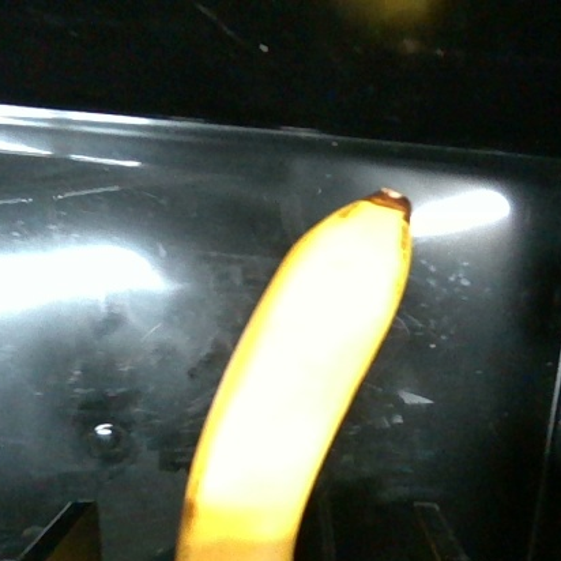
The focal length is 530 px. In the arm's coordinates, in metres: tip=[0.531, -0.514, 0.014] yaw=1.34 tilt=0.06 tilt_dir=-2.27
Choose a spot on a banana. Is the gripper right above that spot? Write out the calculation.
Banana: at (297, 395)
Spot straight below the gripper: (254, 532)
Gap right in the picture ≈ 0.015 m
Gap up in the picture ≈ 0.047 m
Picture right, in the arm's axes = (cos(yaw), sin(yaw)) = (cos(1.34), sin(1.34)) = (0.229, 0.973)
Picture up, in the arm's axes = (-sin(yaw), cos(yaw)) = (-0.973, 0.229)
Move = gap right * picture right + gap up * picture up = 0.015 * (0.229, 0.973) + 0.047 * (-0.973, 0.229) = (-0.042, 0.025) m
New position = tip + move = (0.531, -0.514) + (-0.042, 0.025) = (0.489, -0.489) m
Distance to move = sqrt((-0.042)^2 + 0.025^2) = 0.049 m
Lined up (within 0.02 m)? 0.049 >= 0.02, so no
